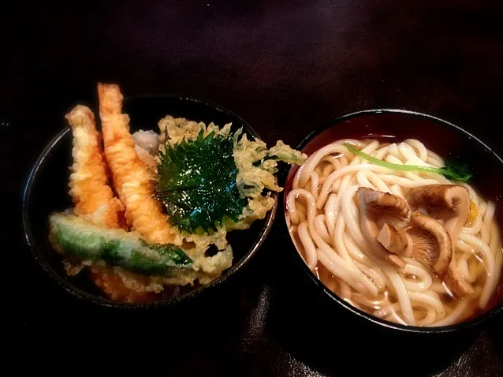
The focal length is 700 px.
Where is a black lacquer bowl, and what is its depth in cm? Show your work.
Position in the image: (58, 199)
Endpoints: (25, 227), (257, 137)
Apparent span = √((257 − 25)² + (227 − 137)²) = 249 px
True span ≈ 15.4 cm
Distance = focal length × true span ÷ apparent span = 700 × 15.4 ÷ 249 = 43.3 cm
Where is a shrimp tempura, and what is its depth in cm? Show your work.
Position in the image: (131, 172)
Endpoints: (99, 83), (158, 243)
Apparent span = √((158 − 99)² + (243 − 83)²) = 171 px
True span ≈ 10.4 cm
Distance = focal length × true span ÷ apparent span = 700 × 10.4 ÷ 171 = 42.6 cm
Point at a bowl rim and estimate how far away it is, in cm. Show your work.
Position in the image: (121, 304)
Endpoints: (26, 242), (274, 192)
Apparent span = √((274 − 26)² + (242 − 192)²) = 253 px
True span ≈ 14.3 cm
Distance = focal length × true span ÷ apparent span = 700 × 14.3 ÷ 253 = 39.6 cm
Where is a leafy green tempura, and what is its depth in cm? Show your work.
Position in the image: (215, 177)
Endpoints: (158, 174), (300, 163)
Apparent span = √((300 − 158)² + (174 − 163)²) = 142 px
True span ≈ 8.7 cm
Distance = focal length × true span ÷ apparent span = 700 × 8.7 ÷ 142 = 42.9 cm
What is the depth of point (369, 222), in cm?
45.1
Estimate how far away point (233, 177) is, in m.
0.427
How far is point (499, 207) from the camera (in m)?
0.470
